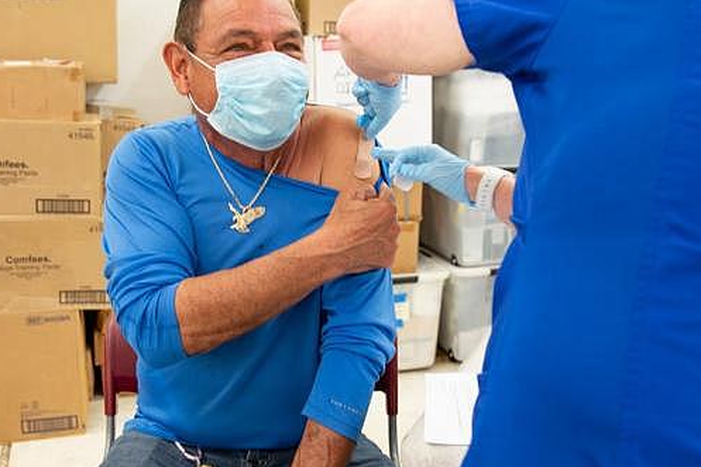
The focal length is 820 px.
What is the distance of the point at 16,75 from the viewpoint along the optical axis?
2388 mm

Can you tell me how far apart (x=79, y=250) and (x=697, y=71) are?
2.10 metres

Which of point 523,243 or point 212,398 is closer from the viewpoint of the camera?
point 523,243

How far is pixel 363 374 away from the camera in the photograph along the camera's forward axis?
139 cm

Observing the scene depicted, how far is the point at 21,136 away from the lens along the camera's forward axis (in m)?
2.38

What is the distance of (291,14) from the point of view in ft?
4.85

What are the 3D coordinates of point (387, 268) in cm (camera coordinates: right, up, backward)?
(6, -6, -147)

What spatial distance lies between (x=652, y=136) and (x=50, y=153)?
204 cm

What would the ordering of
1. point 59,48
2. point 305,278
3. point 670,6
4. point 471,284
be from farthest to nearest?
point 471,284, point 59,48, point 305,278, point 670,6

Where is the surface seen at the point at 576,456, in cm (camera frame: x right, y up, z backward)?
(22, -21, -79)

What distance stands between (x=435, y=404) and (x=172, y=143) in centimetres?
74

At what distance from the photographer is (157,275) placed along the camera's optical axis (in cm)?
128

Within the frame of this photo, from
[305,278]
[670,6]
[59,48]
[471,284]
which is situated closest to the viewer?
[670,6]

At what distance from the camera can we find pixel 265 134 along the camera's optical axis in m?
1.41

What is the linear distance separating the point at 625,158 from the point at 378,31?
0.29m

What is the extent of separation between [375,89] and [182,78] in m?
0.41

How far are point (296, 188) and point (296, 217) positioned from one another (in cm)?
5

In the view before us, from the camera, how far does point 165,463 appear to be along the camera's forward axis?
133 centimetres

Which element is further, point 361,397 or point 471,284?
point 471,284

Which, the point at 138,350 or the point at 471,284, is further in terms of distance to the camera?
the point at 471,284

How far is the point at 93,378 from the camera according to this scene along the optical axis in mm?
2891

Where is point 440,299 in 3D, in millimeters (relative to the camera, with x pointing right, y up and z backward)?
(357, -265, -3265)

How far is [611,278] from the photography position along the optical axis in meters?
0.77
